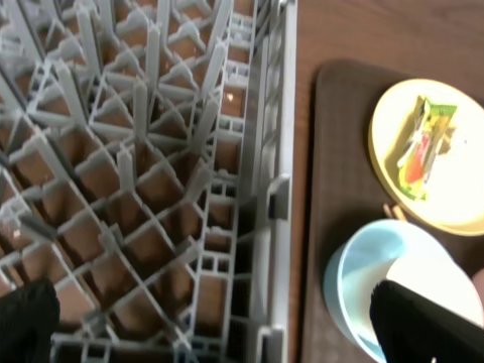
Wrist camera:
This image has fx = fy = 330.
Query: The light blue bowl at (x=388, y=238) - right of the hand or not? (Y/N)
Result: Y
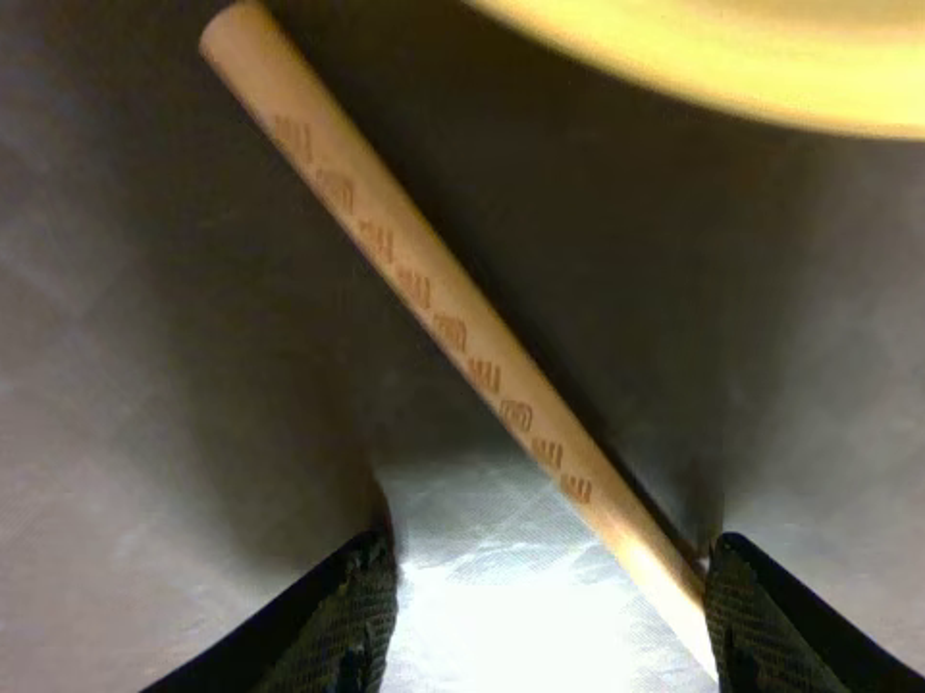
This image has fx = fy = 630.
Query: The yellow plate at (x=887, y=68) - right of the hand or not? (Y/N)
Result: Y
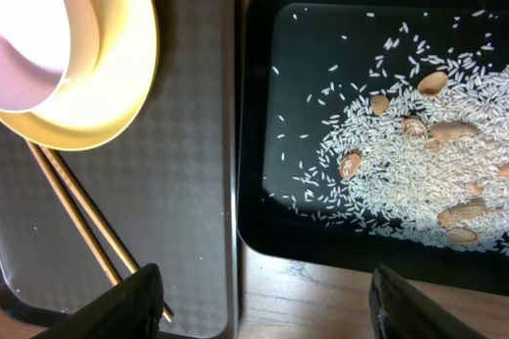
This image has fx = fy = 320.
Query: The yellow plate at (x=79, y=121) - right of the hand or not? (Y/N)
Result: N
